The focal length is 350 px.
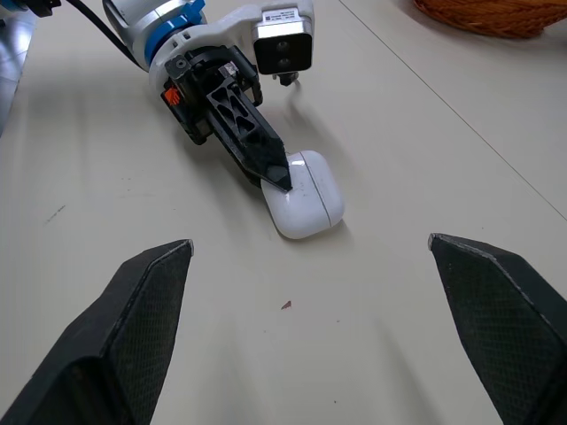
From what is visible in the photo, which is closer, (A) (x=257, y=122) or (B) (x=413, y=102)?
(A) (x=257, y=122)

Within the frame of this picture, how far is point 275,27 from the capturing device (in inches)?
9.04

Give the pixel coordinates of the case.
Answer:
(307, 206)

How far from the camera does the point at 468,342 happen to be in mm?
85

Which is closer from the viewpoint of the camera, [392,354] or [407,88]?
[392,354]

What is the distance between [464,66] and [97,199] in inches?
16.57

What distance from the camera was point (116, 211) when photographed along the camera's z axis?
220 mm

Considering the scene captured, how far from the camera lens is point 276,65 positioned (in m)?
0.249

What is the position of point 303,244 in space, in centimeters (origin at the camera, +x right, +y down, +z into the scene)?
(1.1, 2.0, 22.1)

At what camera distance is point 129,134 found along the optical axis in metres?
0.268

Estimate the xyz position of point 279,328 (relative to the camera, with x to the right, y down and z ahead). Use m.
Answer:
(-0.003, 0.061, 0.184)

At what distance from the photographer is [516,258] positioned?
0.074 meters

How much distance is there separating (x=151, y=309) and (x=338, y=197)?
0.162 m

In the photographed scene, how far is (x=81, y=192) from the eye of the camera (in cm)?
22.6

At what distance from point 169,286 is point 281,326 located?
111 millimetres

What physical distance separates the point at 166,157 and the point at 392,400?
0.214 metres

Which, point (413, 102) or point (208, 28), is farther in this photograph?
point (413, 102)

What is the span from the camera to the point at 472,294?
8.3 cm
